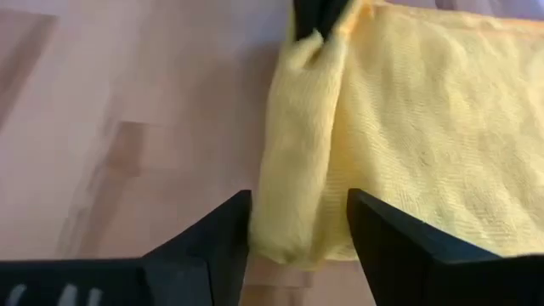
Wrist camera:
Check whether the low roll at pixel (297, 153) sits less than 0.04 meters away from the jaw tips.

yep

